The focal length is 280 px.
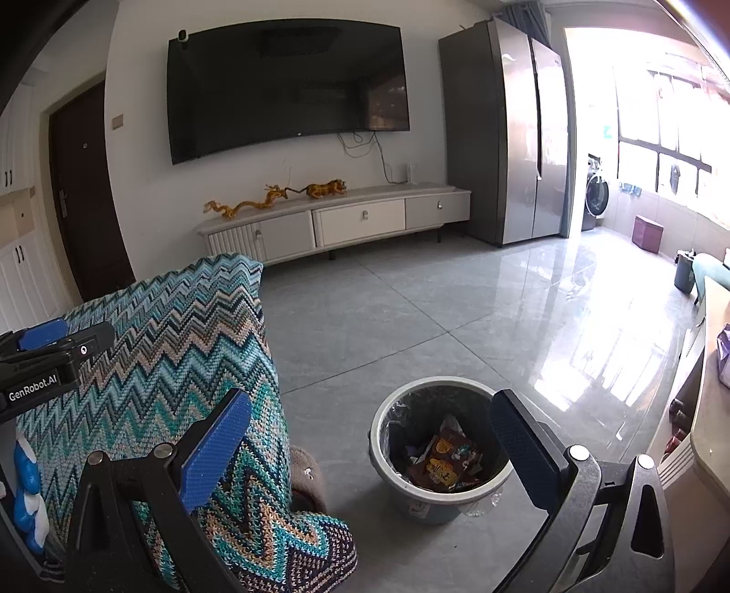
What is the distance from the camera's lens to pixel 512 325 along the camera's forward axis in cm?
109.8

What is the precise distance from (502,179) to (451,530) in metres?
1.951

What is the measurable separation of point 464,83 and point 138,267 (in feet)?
8.687

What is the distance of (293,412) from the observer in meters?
0.795

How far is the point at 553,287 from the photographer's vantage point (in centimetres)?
137.3

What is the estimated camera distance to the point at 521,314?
3.814 feet

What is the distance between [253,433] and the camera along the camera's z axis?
20.5 cm

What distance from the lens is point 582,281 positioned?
1.415m

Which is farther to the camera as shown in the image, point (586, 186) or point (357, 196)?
point (586, 186)

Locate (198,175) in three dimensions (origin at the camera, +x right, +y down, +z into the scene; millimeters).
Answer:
(-1031, -809, 1317)

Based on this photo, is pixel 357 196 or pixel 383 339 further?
pixel 357 196

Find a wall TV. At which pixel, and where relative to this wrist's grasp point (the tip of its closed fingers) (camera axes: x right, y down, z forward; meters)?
(288, 87), offset (-0.502, -1.399, 1.133)

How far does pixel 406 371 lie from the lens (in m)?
0.925

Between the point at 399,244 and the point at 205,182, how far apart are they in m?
1.405

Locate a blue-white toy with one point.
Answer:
(28, 497)

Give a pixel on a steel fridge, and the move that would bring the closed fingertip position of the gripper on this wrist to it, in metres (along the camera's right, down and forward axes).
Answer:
[507, 137], offset (0.900, -1.178, 1.309)

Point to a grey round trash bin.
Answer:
(440,493)

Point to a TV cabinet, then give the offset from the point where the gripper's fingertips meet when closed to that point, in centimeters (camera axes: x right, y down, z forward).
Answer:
(338, 224), offset (-19.2, -55.3, 149.4)

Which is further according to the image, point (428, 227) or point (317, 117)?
point (428, 227)

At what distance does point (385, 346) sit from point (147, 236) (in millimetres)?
1615

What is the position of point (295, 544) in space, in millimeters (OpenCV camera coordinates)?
(-53, 167, 144)

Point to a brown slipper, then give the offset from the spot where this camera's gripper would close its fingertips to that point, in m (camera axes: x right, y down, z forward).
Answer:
(306, 475), offset (-0.145, 0.333, 0.417)

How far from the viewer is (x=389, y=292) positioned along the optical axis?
1.404 metres
